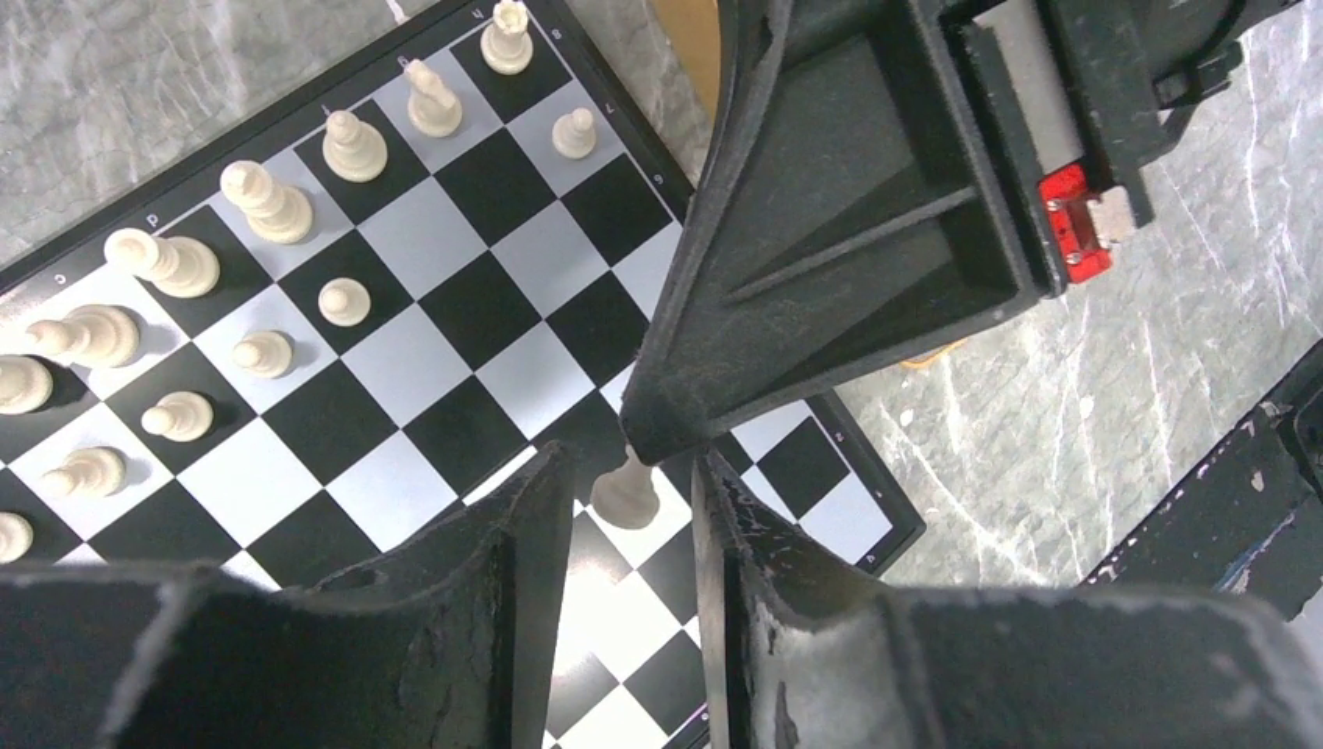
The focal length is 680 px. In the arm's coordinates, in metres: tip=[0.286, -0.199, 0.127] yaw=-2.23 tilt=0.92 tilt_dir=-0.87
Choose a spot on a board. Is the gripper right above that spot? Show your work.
Board: pixel (503, 241)
Going straight down, the gripper lands at: (632, 457)
Error right in the image ≈ -0.024 m
Error up in the image ≈ 0.066 m
Image right, in the arm's axes = (cos(yaw), sin(yaw)) = (cos(-2.23), sin(-2.23)) = (-0.612, -0.790)
Image up, in the arm's axes = (-sin(yaw), cos(yaw)) = (0.790, -0.612)
Move = error right × image right + error up × image up = -0.024 × (-0.612, -0.790) + 0.066 × (0.790, -0.612) = (0.067, -0.021) m
Target = tip + move = (0.286, -0.199) + (0.067, -0.021) = (0.353, -0.220) m
Length of the move = √(0.067² + (-0.021)²) = 0.070 m
Lined up (within 0.02 m)? 0.070 ≥ 0.02, so no
